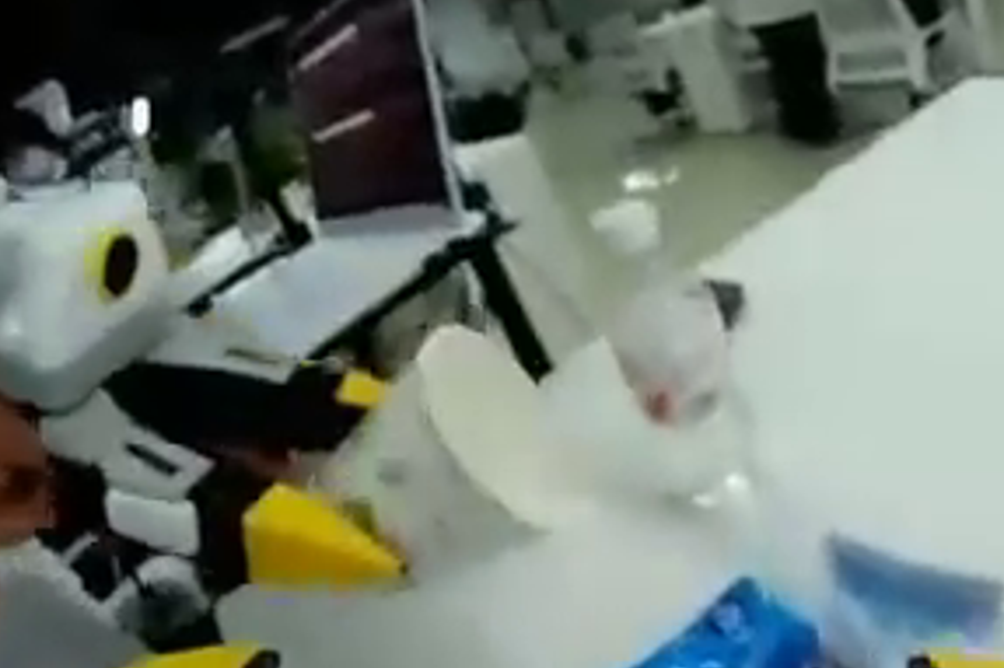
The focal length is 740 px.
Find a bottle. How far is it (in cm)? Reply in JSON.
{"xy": [673, 347], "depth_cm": 37.5}
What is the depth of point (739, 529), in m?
0.39
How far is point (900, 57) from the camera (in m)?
2.60
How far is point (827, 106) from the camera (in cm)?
315.8
